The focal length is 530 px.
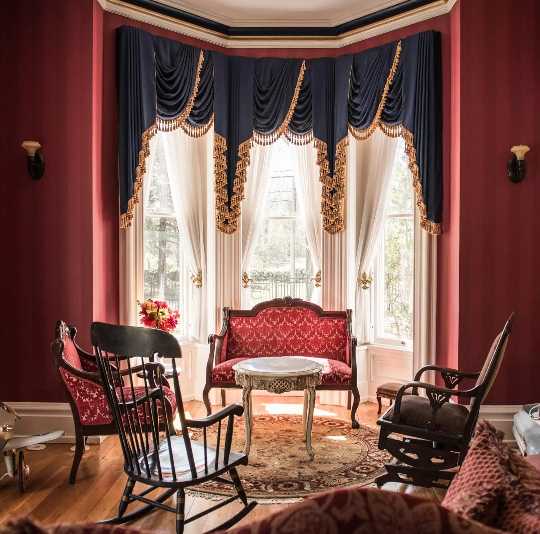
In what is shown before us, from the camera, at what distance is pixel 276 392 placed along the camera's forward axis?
3587 mm

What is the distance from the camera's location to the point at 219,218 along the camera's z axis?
16.7 feet

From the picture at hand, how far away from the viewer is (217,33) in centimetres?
508

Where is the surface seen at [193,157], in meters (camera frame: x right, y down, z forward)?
(-0.75, -1.07, 5.22)

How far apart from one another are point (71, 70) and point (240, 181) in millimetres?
1728

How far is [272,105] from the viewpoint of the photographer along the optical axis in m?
5.11

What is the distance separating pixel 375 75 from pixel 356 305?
2161 mm

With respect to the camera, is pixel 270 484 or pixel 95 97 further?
pixel 95 97

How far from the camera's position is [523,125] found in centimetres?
411

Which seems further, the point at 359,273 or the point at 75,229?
the point at 359,273

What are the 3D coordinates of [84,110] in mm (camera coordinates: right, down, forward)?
(-1423, -1198, 4098)

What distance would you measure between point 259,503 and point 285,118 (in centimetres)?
345

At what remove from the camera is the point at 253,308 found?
5.13 meters

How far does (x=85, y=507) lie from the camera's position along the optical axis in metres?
2.98

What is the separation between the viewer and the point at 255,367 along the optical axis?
148 inches

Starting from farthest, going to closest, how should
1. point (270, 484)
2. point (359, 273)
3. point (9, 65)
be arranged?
point (359, 273) > point (9, 65) > point (270, 484)

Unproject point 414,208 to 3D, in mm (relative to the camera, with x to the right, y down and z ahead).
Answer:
(1301, -524, 4858)

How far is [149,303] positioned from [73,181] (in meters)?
1.17

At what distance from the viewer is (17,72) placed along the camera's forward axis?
13.4 ft

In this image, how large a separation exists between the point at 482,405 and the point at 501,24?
2906mm

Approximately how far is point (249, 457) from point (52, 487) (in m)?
1.31

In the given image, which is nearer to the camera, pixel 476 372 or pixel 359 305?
pixel 476 372

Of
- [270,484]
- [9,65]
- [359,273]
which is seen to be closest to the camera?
[270,484]
